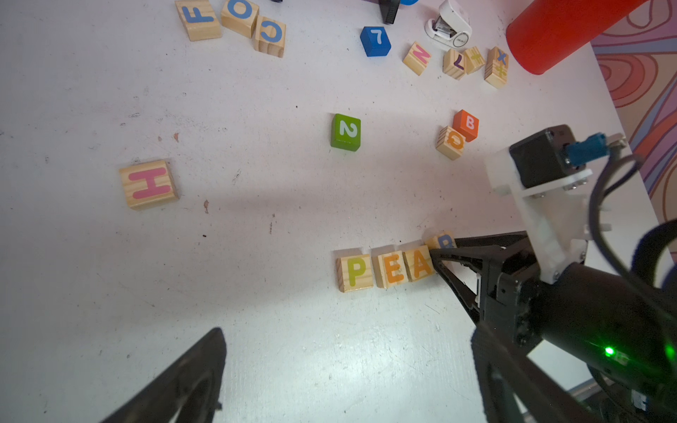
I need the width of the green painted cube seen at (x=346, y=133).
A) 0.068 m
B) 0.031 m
B) 0.031 m
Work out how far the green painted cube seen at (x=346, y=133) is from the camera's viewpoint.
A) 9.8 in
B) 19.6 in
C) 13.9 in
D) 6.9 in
A) 9.8 in
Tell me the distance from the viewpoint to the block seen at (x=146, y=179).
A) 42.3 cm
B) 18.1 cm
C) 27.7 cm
B) 18.1 cm
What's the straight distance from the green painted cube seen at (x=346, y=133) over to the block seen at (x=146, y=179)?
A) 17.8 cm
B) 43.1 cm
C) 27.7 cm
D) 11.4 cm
A) 17.8 cm
